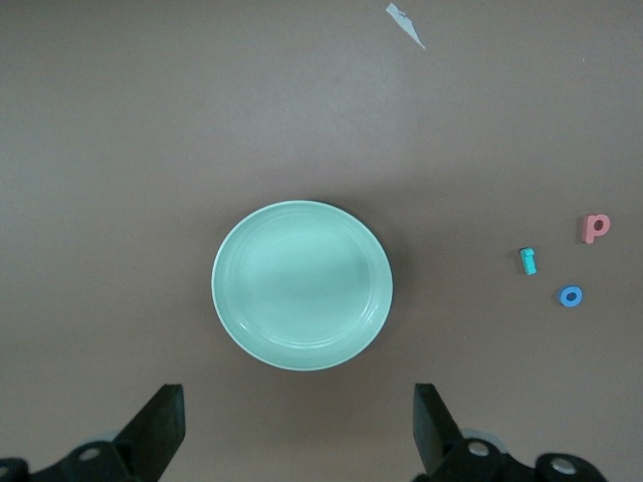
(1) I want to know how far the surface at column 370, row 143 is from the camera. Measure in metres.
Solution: 0.412 metres
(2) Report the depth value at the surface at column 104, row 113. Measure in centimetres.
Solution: 41.0 centimetres
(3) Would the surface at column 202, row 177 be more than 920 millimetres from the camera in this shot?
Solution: No
